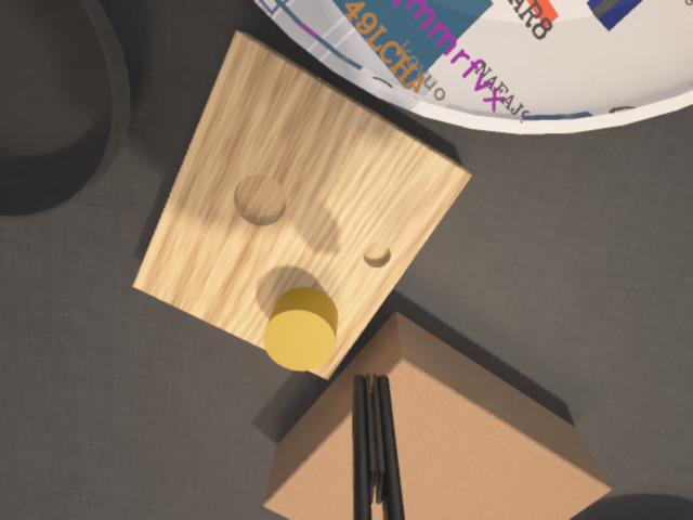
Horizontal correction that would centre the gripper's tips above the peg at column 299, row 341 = 3 cm
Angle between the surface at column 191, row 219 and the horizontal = 0°
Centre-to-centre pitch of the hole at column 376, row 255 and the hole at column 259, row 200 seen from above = 5 cm
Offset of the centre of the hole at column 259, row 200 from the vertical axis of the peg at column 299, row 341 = 5 cm
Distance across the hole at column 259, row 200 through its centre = 2 cm
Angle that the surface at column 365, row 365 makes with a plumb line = 0°
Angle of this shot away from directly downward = 24°
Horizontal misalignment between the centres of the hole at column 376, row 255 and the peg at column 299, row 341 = 4 cm
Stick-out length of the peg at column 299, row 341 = 2 cm
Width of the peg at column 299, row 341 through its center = 3 cm
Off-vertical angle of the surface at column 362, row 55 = 49°
